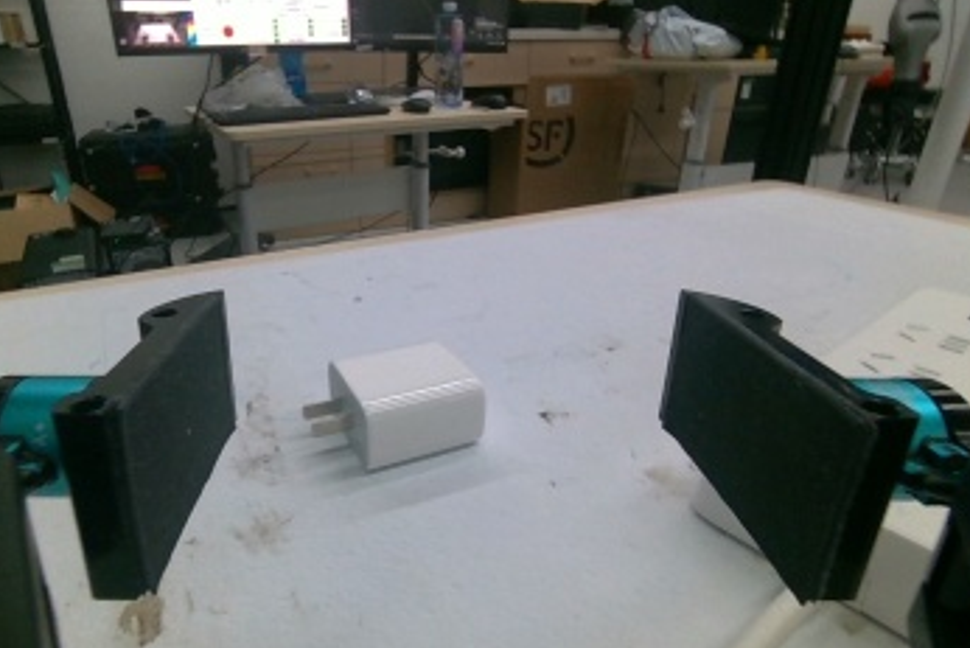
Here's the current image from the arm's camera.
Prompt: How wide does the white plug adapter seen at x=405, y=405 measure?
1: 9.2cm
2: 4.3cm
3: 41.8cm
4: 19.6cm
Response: 2

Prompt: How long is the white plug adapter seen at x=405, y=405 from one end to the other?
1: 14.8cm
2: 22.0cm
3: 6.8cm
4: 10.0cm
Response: 3

